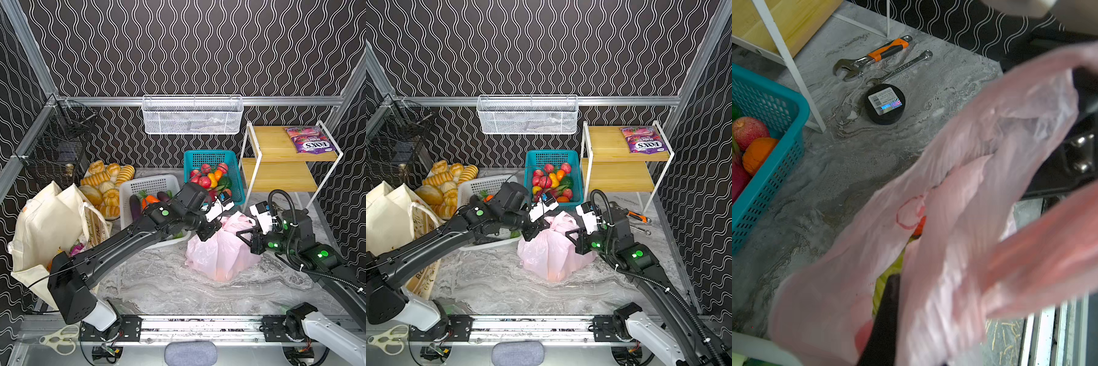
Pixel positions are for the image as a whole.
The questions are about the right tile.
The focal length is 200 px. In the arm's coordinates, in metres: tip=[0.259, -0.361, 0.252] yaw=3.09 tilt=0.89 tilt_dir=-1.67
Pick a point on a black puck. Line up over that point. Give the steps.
Black puck: pixel (885, 104)
Where the gripper would land: (893, 275)
Error right in the picture: about -0.021 m
Error up in the picture: about 0.287 m
Picture right, in the arm's axes = (cos(yaw), sin(yaw)) = (cos(3.09), sin(3.09)) = (-0.999, 0.052)
Picture up, in the arm's axes = (-sin(yaw), cos(yaw)) = (-0.052, -0.999)
Move = error right * picture right + error up * picture up = -0.021 * (-0.999, 0.052) + 0.287 * (-0.052, -0.999) = (0.006, -0.288) m
New position = tip + move = (0.259, -0.361) + (0.006, -0.288) = (0.265, -0.649) m
Distance to move = sqrt(0.006^2 + (-0.288)^2) = 0.288 m
Already lined up (within 0.02 m)? 0.288 >= 0.02, so no
